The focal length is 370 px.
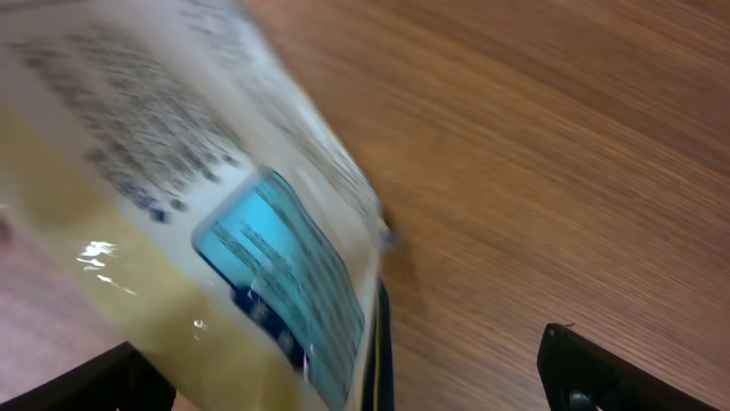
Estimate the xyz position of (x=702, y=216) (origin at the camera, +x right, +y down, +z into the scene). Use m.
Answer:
(0.193, 0.007, 0.208)

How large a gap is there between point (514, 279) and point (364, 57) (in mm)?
150

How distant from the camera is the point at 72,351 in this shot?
184mm

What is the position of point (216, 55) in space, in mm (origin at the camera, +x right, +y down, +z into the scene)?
(-83, -85, 210)

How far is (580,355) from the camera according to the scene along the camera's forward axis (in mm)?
78

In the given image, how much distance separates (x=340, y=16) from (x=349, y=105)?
5.6 cm

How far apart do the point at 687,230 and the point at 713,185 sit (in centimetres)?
3.2

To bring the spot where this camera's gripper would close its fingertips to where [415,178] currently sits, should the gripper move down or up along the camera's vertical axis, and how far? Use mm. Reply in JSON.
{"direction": "up", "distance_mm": 49}

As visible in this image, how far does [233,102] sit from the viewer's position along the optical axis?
0.673ft

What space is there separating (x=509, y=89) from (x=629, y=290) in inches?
5.09

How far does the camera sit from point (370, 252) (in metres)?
0.195

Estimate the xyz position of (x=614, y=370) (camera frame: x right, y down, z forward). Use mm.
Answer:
(47, 31, 68)

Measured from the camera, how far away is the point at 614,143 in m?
0.212

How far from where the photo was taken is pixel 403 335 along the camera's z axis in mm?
191

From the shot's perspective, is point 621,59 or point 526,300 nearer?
point 526,300

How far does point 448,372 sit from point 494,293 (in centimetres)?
4.7

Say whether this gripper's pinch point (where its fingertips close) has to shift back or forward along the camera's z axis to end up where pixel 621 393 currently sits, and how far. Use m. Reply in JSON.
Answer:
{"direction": "back", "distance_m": 0.029}

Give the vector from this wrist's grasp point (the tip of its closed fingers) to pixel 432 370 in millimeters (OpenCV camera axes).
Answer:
(37, 50, 94)

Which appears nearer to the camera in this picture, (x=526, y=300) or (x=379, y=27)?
(x=526, y=300)

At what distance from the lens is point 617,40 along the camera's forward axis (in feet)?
0.731

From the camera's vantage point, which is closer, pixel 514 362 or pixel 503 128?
pixel 514 362

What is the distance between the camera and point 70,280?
18.9 cm

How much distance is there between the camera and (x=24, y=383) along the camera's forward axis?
0.181 meters

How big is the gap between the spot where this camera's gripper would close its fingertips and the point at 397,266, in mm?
103

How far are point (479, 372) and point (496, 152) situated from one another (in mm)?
119
